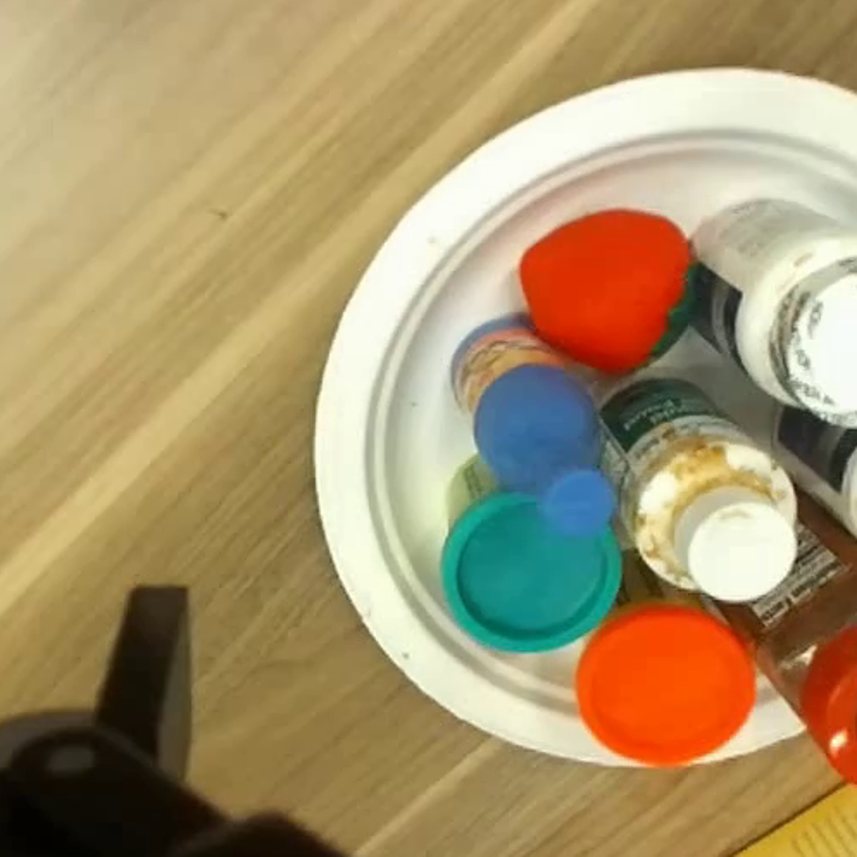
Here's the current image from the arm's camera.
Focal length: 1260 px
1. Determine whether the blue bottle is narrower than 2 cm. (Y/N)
N
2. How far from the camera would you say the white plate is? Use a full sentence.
Seen from the camera, the white plate lies at a depth of 35.4 cm.
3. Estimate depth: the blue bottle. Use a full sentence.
From the lens, the blue bottle is about 33.2 cm away.
